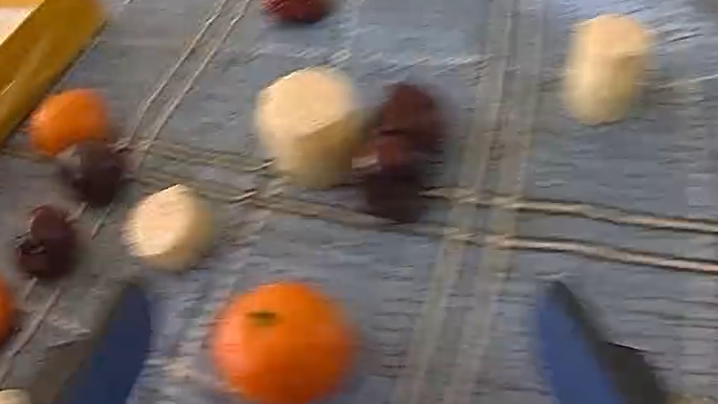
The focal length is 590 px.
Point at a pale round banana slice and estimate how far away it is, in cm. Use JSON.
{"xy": [168, 230], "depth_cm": 19.7}
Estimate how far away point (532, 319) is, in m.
0.167
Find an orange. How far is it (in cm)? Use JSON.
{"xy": [285, 347], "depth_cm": 14.8}
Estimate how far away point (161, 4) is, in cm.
33.6
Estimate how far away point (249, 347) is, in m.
0.149
